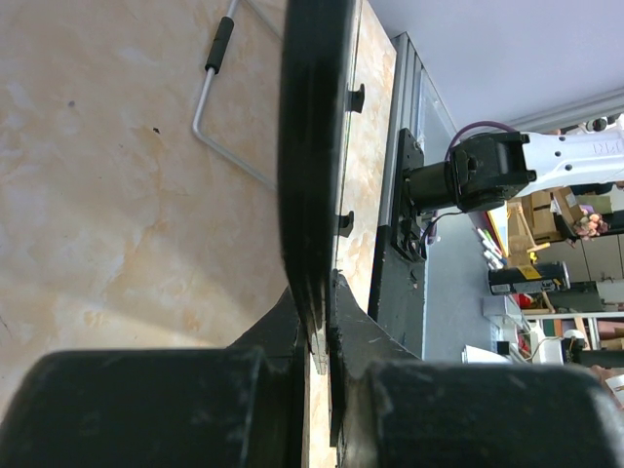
<question>Is the spot at (345, 271) set back farther from the camera than the spot at (98, 65)?
Options: No | Yes</question>
<answer>Yes</answer>
<question>I need to know: is the spot at (598, 149) nearer the camera than the spot at (176, 116) is?
Options: No | Yes</question>
<answer>No</answer>
<question>How distant is the spot at (98, 65) from the spot at (345, 271)?
Options: 27 cm | 44 cm</question>
<answer>27 cm</answer>
<question>Given the spot at (519, 325) and the spot at (398, 388), return the one farther from the camera.
Options: the spot at (398, 388) | the spot at (519, 325)</question>
<answer>the spot at (519, 325)</answer>
